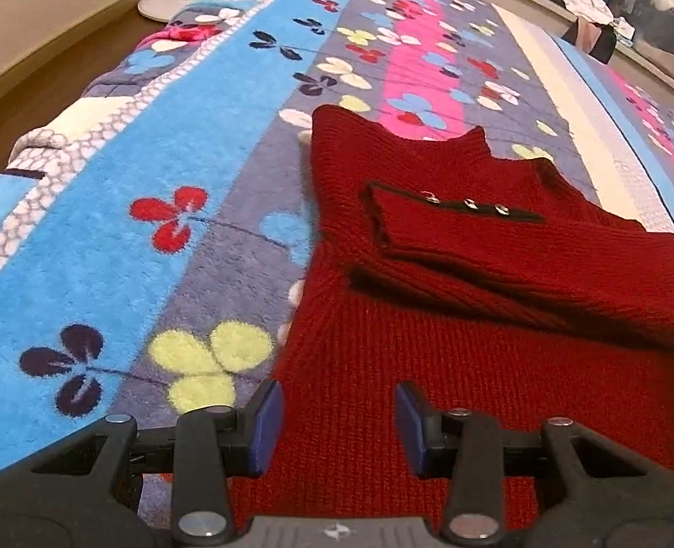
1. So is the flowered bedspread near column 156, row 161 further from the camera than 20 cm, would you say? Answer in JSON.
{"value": true}
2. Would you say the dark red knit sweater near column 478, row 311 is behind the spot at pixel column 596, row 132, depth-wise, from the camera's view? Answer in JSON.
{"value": false}
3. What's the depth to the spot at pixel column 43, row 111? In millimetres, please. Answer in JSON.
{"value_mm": 1088}
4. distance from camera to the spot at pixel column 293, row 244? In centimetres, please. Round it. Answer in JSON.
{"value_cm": 33}
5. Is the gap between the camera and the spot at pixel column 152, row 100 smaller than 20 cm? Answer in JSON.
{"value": false}
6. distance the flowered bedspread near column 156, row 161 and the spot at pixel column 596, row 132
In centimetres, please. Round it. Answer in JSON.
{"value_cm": 77}
